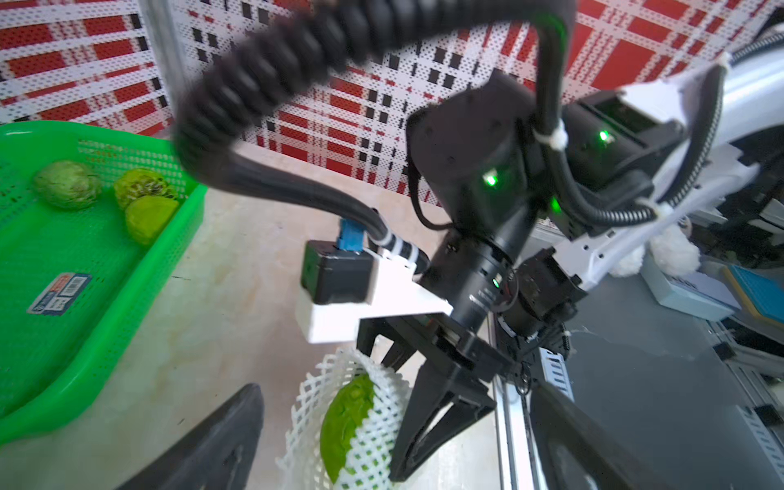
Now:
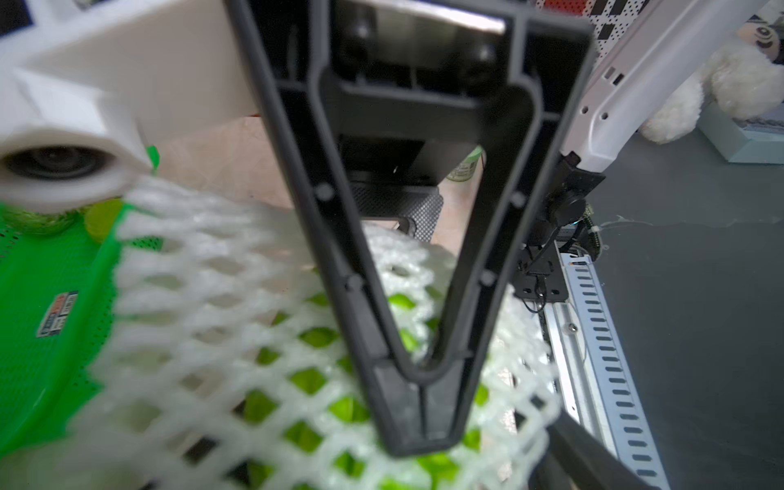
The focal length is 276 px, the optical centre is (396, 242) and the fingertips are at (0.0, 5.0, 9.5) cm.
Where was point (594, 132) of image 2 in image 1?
[593, 265]
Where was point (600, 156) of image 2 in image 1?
[592, 281]
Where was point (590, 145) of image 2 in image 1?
[589, 273]
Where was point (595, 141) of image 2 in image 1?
[593, 271]
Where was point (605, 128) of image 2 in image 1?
[600, 264]
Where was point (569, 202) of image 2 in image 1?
[566, 310]
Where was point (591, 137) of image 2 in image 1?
[590, 268]
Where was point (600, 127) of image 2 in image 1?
[597, 262]
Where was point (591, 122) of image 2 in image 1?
[591, 257]
